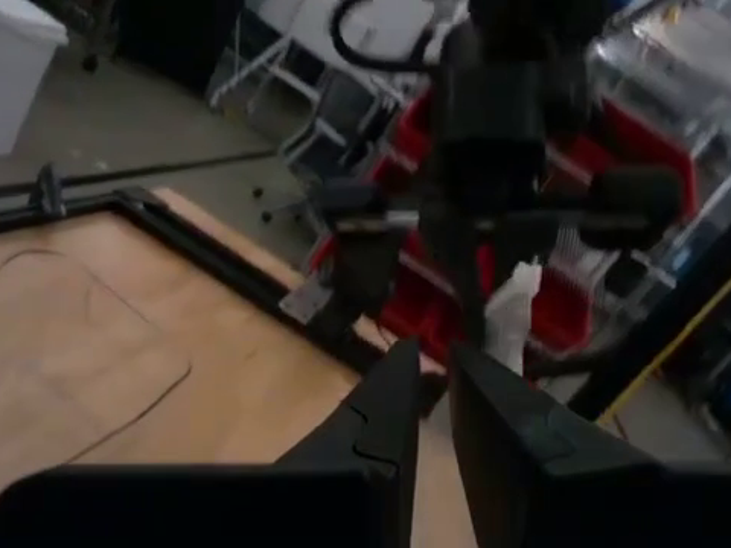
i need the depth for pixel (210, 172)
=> 331.8 centimetres
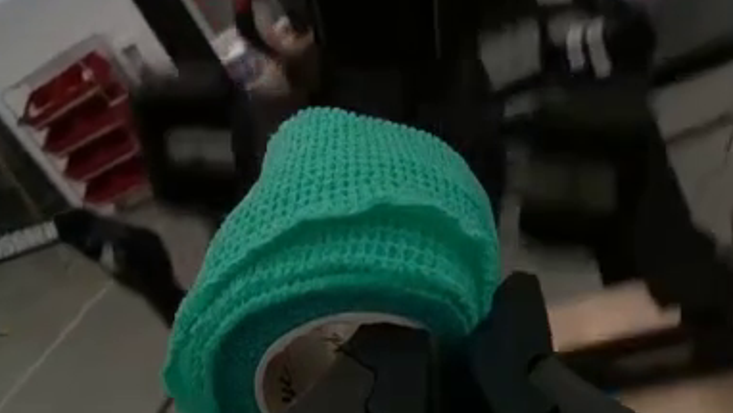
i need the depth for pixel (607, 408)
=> 6.1 centimetres
